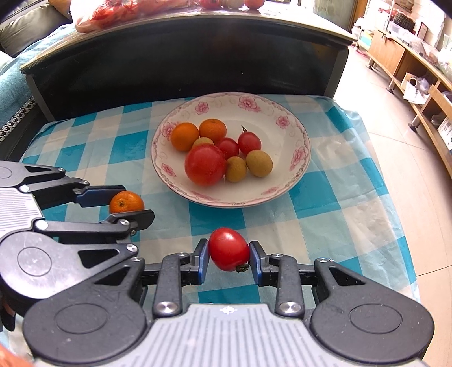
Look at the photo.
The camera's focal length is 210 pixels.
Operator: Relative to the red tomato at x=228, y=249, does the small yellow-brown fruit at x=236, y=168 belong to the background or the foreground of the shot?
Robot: the background
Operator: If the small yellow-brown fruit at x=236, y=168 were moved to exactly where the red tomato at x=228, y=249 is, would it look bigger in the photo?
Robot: yes
